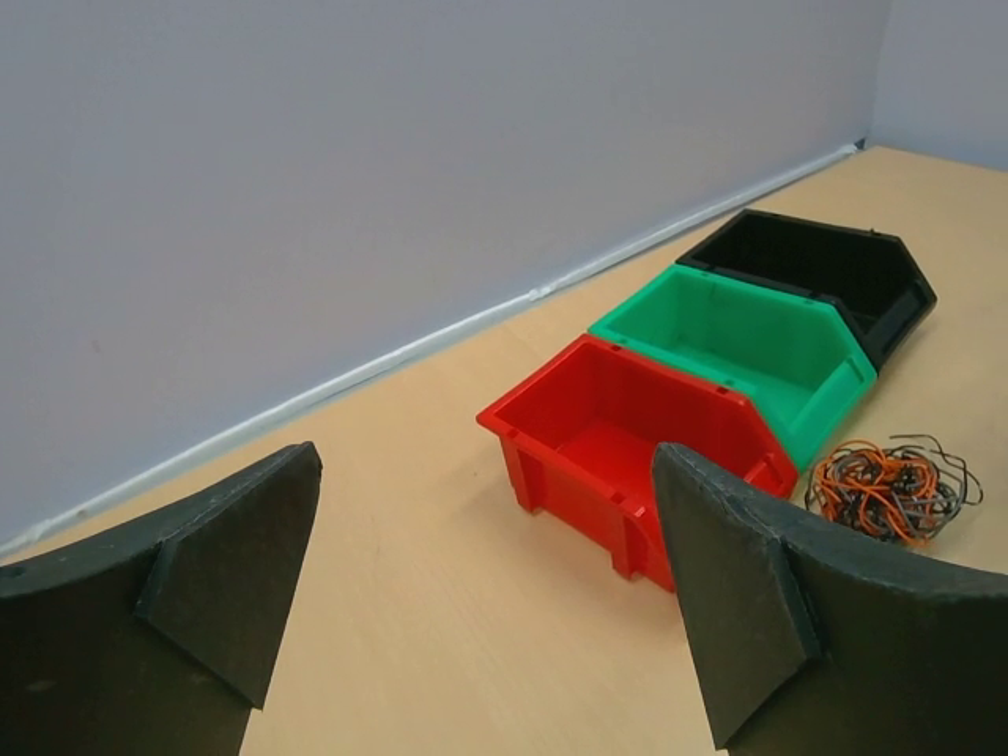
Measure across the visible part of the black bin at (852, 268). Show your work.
True span ≈ 18.2 cm
Edges: (731, 219), (919, 321)
Apparent span = √((919 − 731)² + (321 − 219)²) = 214 px
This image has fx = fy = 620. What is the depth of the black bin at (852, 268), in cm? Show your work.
Depth = focal length × true span / apparent span = 620 × 18.2 / 214 = 52.7 cm
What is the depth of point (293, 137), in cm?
50.9
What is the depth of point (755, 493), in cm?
10.7
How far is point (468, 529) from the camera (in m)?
0.454
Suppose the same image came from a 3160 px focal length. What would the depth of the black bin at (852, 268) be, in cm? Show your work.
Depth = focal length × true span / apparent span = 3160 × 18.2 / 214 = 268.7 cm
